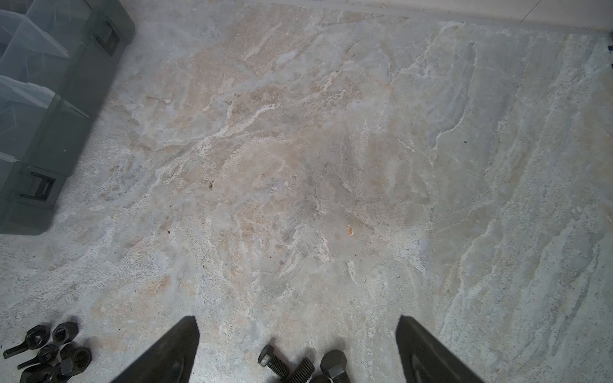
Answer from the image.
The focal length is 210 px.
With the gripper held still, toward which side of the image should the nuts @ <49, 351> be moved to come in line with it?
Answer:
right
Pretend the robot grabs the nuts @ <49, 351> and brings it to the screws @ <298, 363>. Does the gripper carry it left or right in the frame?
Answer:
right
